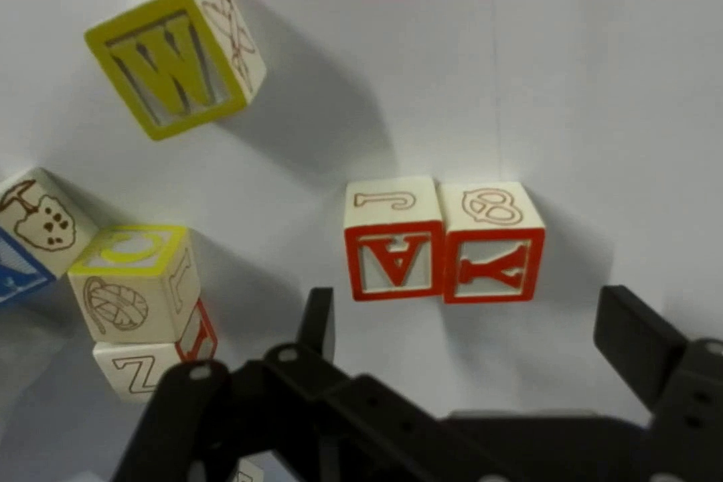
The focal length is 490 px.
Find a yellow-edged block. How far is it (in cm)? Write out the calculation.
Position in the image: (132, 273)
Opposite edges: (72, 285), (199, 283)
Apparent size = sqrt((199 - 72)^2 + (285 - 283)^2) = 127 px
True size: about 4.3 cm
Distance from the camera = focal length * true size / apparent size = 490 * 4.3 / 127 = 16.6 cm
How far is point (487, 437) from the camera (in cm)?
8.9
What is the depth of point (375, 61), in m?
0.15
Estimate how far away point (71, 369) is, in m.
0.22
